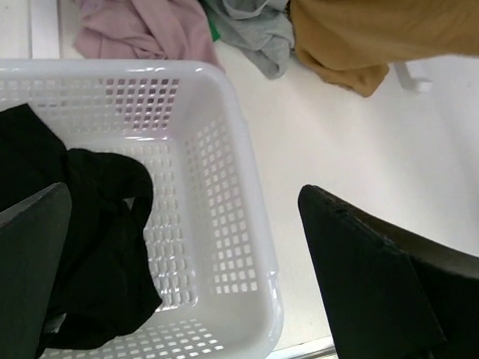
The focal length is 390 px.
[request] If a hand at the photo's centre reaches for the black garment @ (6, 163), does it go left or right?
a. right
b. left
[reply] b.
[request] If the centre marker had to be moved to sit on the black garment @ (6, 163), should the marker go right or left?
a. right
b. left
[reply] b.
